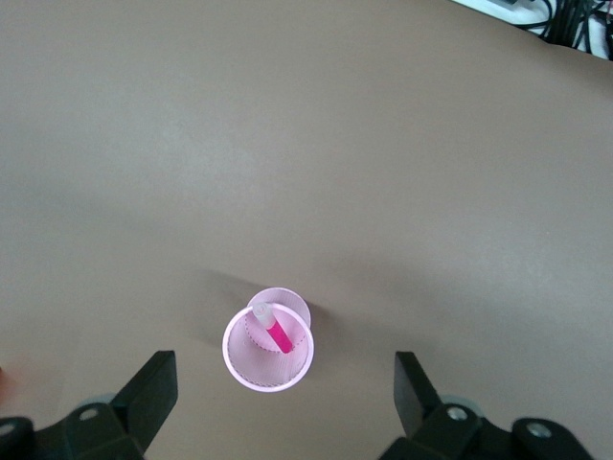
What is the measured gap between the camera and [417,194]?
45.0 cm

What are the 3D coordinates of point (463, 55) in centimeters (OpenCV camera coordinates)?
(18.4, -21.4, 44.1)

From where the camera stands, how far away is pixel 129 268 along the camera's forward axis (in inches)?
18.02

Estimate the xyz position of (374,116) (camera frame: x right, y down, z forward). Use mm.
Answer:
(78, -141, 446)

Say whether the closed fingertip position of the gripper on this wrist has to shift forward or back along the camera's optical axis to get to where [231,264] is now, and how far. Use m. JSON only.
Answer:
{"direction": "forward", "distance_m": 0.292}

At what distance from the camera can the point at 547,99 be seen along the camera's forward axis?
17.42 inches

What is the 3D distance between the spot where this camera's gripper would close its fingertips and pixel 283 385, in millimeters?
219

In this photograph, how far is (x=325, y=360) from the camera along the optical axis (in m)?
0.462

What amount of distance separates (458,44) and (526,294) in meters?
0.315

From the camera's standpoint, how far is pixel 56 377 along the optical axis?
0.466m

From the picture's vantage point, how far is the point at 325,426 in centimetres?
46.7

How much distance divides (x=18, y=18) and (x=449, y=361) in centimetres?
66.7

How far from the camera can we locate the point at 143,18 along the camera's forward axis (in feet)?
1.448

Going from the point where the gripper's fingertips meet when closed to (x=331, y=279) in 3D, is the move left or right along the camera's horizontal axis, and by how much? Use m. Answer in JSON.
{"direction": "right", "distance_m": 0.038}

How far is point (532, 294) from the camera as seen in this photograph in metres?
0.455

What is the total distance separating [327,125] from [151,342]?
0.345 metres

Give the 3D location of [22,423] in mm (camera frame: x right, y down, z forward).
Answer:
(-80, 53, 103)

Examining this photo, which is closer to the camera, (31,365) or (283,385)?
(283,385)

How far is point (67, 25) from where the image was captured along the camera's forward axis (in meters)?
0.442

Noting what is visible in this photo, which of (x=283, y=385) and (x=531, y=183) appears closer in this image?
(x=283, y=385)

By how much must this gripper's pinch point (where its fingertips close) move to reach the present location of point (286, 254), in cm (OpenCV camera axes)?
(-1.7, -3.7, 29.1)

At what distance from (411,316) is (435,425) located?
37.3 cm

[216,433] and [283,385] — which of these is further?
[216,433]

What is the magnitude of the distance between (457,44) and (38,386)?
0.669 meters

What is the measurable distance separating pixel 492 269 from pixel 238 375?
0.323 metres
